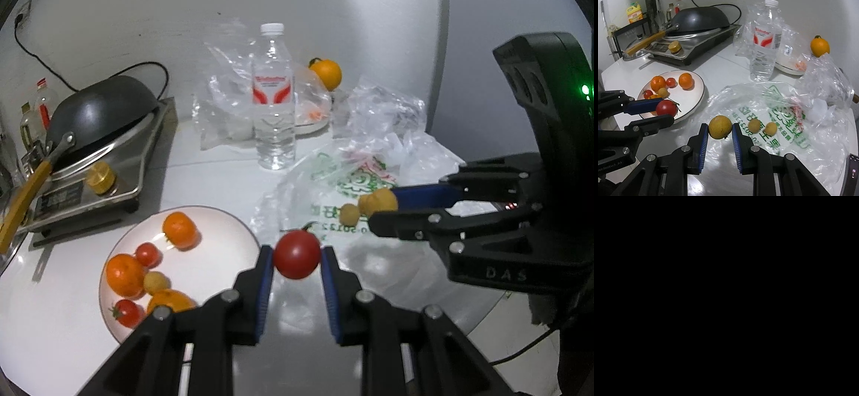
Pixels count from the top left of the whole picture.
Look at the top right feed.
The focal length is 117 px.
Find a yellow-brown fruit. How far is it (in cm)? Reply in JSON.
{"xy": [720, 127], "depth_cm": 11.3}
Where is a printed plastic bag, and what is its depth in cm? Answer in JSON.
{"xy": [778, 115], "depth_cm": 24.1}
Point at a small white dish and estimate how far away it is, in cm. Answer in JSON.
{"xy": [788, 70], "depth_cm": 32.2}
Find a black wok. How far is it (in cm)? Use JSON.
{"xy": [700, 19], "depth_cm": 40.9}
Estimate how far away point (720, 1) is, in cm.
52.5
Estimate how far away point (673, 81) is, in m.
0.298
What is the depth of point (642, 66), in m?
0.439
